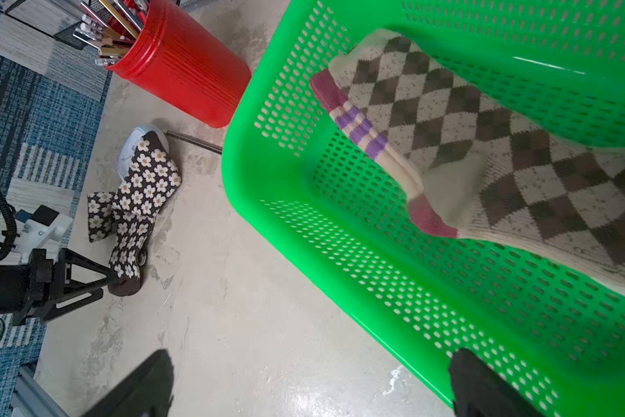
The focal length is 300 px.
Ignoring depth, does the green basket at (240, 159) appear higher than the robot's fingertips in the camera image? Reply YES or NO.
YES
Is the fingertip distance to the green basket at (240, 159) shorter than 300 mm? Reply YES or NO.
YES
